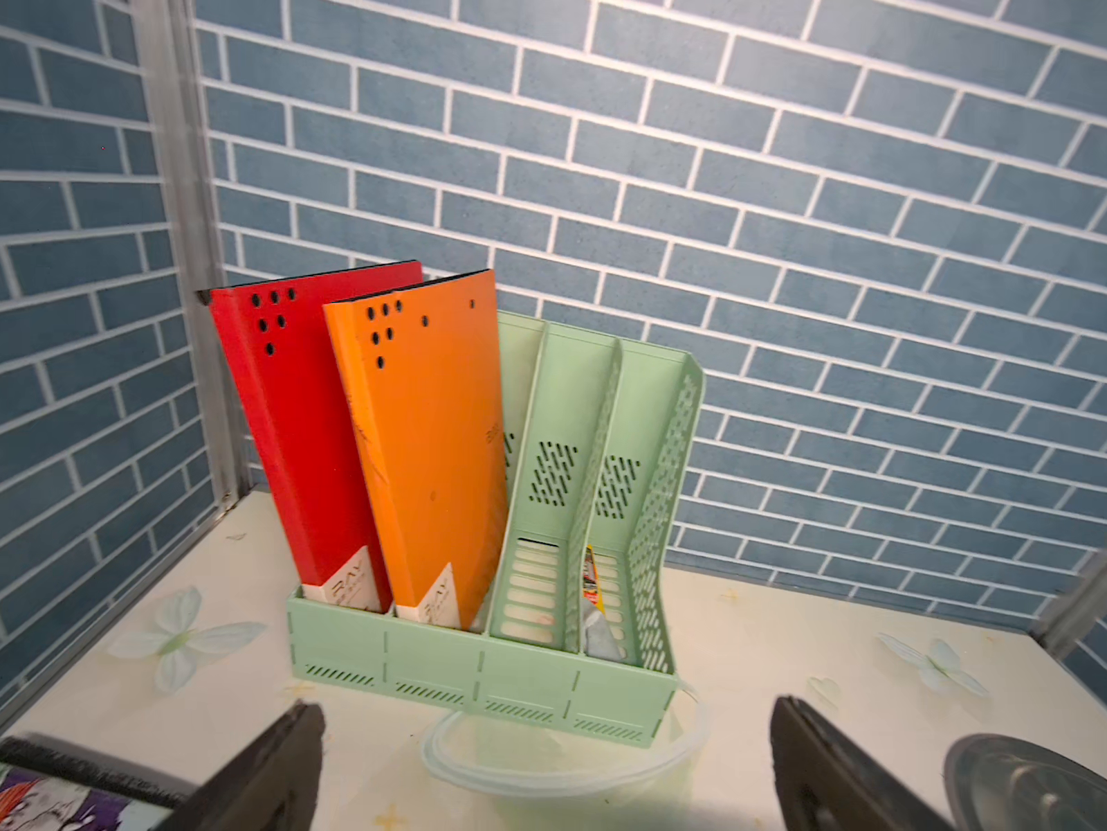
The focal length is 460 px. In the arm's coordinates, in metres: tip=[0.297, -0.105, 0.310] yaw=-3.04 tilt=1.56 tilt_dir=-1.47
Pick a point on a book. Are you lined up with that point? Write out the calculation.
Book: pixel (412, 338)
Spot straight below the gripper: below the image
Error right in the image ≈ -0.097 m
Error up in the image ≈ 0.280 m
Image right, in the arm's axes = (cos(yaw), sin(yaw)) = (cos(-3.04), sin(-3.04)) = (-0.995, -0.101)
Image up, in the arm's axes = (-sin(yaw), cos(yaw)) = (0.101, -0.995)
Move = error right × image right + error up × image up = -0.097 × (-0.995, -0.101) + 0.280 × (0.101, -0.995) = (0.125, -0.269) m
Target = tip + move = (0.297, -0.105) + (0.125, -0.269) = (0.422, -0.374) m
Length of the move = √(0.125² + (-0.269)²) = 0.297 m
Lined up (within 0.02 m)? 0.297 ≥ 0.02, so no
